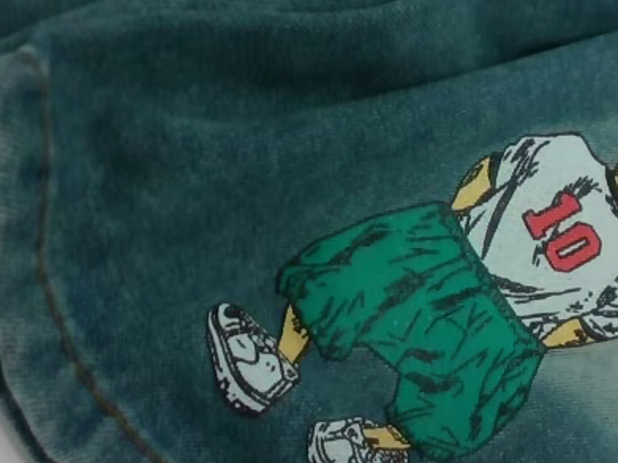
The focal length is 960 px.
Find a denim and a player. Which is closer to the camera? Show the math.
Denim: at (163, 97), depth ≈ 19.7 cm
Player: at (459, 291), depth ≈ 23.6 cm
Compare the depths: 19.7 < 23.6
Answer: denim
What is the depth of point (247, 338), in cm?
20.4
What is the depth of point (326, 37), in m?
0.213
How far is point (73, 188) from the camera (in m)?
0.184
